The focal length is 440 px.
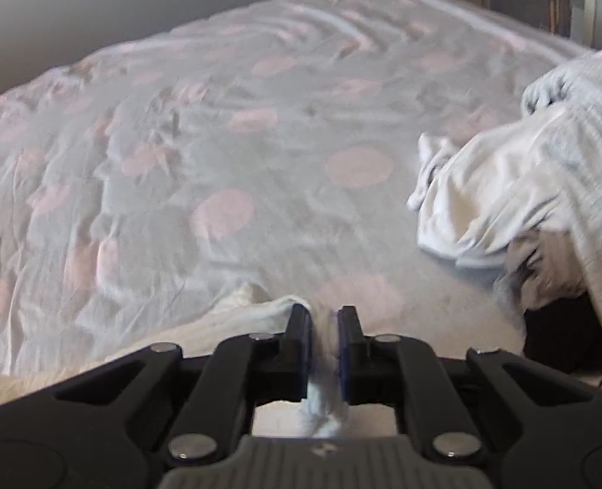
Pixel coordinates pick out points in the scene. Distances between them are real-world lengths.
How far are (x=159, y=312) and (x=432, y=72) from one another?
495mm

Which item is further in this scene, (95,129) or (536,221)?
(95,129)

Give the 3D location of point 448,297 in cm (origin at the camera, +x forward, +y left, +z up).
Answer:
(33.4, -11.3, -4.2)

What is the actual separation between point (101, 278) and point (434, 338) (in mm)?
314

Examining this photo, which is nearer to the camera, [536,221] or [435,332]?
[536,221]

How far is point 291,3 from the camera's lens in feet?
3.398

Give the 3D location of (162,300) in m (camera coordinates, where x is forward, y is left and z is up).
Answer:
(0.387, 0.123, -0.051)

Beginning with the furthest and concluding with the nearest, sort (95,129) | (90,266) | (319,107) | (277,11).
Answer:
1. (277,11)
2. (95,129)
3. (319,107)
4. (90,266)

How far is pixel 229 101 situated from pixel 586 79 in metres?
0.495

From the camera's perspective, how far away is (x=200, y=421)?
66mm

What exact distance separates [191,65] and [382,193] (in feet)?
1.825

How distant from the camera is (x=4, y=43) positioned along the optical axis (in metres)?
1.513

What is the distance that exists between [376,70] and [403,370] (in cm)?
62.8

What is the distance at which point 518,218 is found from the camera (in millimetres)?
291

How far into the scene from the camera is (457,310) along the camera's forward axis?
0.323 m

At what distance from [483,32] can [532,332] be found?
25.24 inches

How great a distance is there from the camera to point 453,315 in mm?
322

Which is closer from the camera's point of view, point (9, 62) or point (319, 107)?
point (319, 107)

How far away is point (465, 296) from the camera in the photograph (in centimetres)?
33.1

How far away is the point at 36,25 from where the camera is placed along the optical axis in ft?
5.005

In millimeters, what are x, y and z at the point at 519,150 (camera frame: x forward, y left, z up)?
(331, -177, 75)

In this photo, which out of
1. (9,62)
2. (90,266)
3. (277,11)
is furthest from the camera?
(9,62)

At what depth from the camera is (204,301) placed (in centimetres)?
37.7
